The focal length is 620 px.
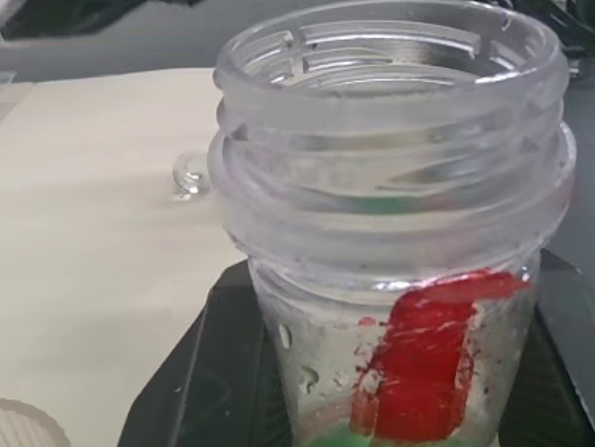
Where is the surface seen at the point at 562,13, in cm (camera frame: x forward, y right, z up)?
(27.9, 12.4, 9.8)

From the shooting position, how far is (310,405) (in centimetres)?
6.8

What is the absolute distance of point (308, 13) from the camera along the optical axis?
7.4cm

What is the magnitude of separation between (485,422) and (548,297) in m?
0.016

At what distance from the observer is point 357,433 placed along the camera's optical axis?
0.223ft

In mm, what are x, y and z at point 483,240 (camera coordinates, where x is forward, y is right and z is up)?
(57, 18, -2)

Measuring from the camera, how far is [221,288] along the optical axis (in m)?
0.074

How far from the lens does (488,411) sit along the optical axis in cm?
6.7

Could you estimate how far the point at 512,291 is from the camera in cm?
6.1

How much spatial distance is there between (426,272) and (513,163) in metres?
0.013

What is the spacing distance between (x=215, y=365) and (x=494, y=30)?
0.048 metres

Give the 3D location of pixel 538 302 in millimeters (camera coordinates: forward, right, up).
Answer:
(66, 26, -9)

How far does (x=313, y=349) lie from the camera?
0.212 feet

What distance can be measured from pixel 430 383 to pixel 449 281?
0.47 inches

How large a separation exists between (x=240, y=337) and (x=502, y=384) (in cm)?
2.9

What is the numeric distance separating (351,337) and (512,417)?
2.3cm

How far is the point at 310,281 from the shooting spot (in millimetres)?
61

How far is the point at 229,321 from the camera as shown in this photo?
6.9 centimetres
